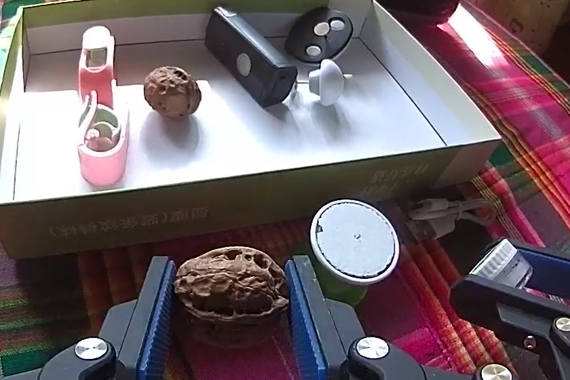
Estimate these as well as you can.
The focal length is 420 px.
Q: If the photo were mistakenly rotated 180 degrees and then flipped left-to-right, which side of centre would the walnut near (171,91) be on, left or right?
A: Left
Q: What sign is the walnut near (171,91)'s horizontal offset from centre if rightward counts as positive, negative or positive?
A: Negative
